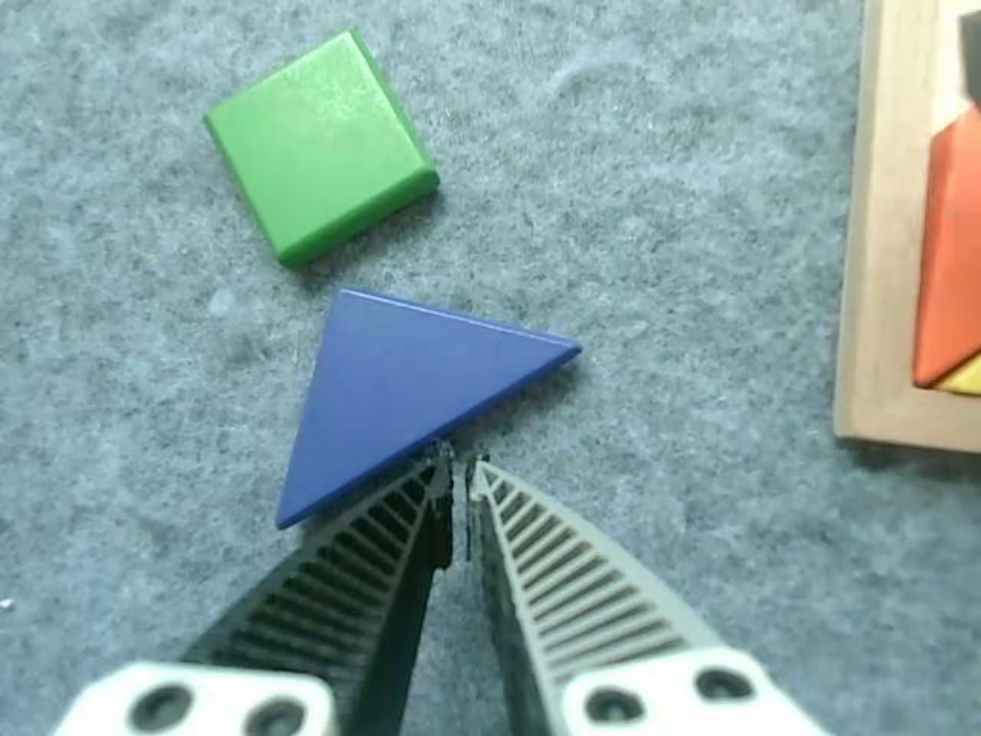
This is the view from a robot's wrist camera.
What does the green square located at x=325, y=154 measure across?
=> roughly 3.4 cm
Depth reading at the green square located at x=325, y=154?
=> roughly 13.4 cm
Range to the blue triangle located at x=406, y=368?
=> roughly 12.8 cm
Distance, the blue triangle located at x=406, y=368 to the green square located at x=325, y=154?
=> roughly 4.5 cm
